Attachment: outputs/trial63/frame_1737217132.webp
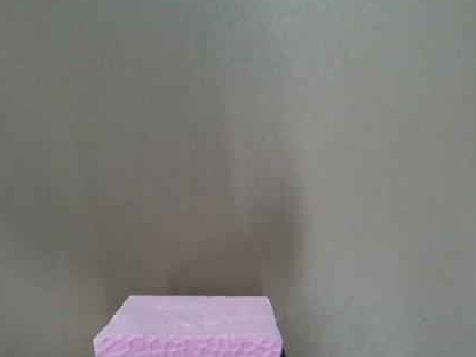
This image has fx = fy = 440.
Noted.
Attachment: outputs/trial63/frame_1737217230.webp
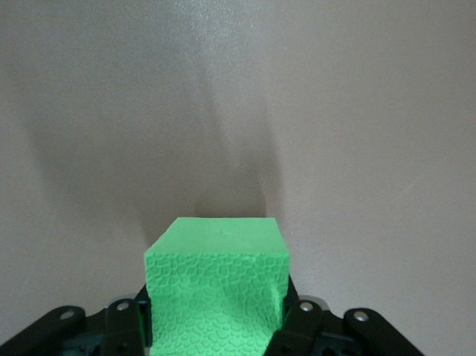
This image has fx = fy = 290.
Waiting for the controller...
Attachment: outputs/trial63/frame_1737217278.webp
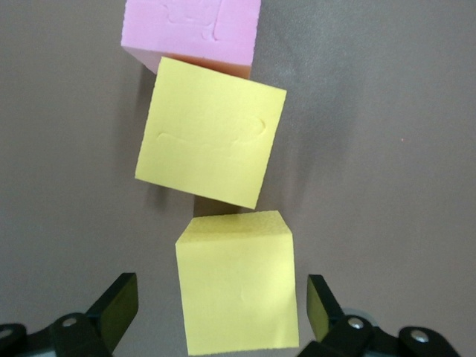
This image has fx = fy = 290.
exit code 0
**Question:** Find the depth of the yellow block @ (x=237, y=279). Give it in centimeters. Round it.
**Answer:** about 15 cm

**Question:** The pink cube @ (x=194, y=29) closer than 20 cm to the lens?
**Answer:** yes

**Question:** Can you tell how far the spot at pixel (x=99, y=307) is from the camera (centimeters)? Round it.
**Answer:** about 12 cm

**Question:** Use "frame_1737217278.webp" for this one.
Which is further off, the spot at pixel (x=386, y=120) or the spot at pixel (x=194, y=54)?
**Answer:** the spot at pixel (x=386, y=120)

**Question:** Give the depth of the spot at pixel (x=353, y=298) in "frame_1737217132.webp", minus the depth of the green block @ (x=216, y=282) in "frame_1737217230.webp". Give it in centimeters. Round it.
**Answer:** 8 cm

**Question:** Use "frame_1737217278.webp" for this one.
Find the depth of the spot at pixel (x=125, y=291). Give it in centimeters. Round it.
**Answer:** about 14 cm

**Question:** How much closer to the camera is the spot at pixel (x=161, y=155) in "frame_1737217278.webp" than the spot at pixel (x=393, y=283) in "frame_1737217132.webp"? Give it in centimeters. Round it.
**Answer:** 6 cm

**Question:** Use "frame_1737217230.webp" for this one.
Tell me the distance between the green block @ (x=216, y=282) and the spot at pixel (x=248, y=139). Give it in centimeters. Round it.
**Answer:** about 9 cm

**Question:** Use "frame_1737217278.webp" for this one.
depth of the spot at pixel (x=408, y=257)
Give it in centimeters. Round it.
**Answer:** about 21 cm

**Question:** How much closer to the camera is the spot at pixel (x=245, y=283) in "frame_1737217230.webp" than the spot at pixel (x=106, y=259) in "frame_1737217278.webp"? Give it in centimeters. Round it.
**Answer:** 9 cm

